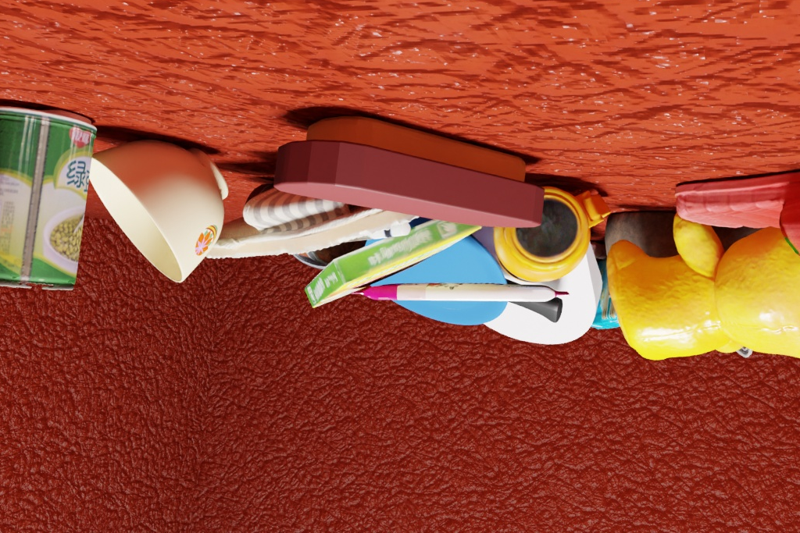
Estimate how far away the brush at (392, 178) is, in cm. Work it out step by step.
Edges: (278, 149), (544, 195)
Actual size across the line of sight ≈ 16.6 cm
Apparent size = √((544 - 278)² + (195 - 149)²) = 270 px
Focal length ≈ 720 px
Depth = focal length × actual size / apparent size = 720 × 16.6 / 270 = 44.3 cm
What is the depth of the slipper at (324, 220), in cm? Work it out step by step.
Edges: (222, 230), (415, 218)
Actual size across the line of sight ≈ 16.0 cm
Apparent size = √((415 - 222)² + (230 - 218)²) = 193 px
Depth = focal length × actual size / apparent size = 720 × 16.0 / 193 = 59.7 cm
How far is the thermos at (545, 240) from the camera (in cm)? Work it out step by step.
Edges: (506, 271), (599, 195)
Actual size across the line of sight ≈ 10.4 cm
Apparent size = √((599 - 506)² + (271 - 195)²) = 120 px
Depth = focal length × actual size / apparent size = 720 × 10.4 / 120 = 62.4 cm
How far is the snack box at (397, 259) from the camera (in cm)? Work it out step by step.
Edges: (310, 303), (478, 226)
Actual size across the line of sight ≈ 17.1 cm
Apparent size = √((478 - 310)² + (303 - 226)²) = 185 px
Depth = focal length × actual size / apparent size = 720 × 17.1 / 185 = 66.6 cm
